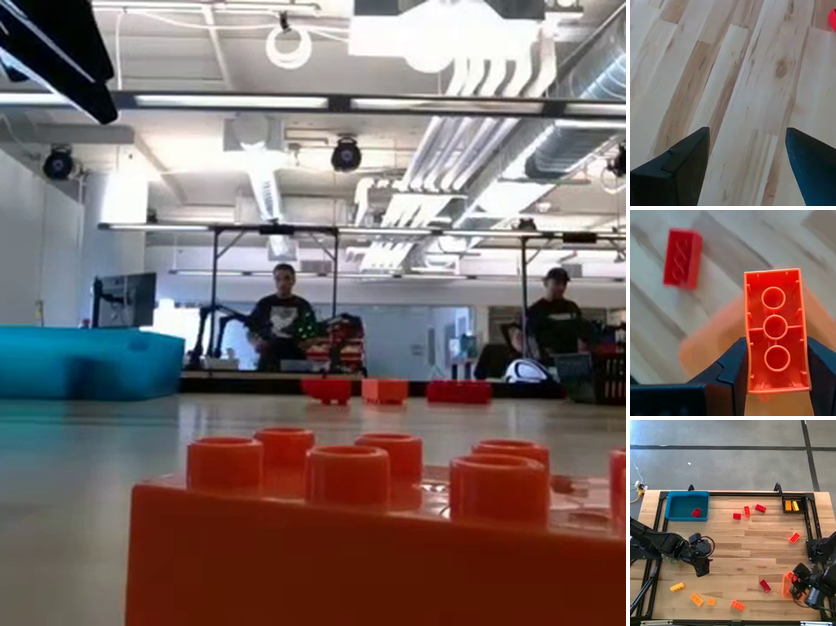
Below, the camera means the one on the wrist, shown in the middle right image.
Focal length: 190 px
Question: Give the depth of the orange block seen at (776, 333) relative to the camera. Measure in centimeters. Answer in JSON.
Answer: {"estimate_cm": 9.9}

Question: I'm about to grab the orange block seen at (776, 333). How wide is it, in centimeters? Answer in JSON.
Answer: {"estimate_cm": 3.0}

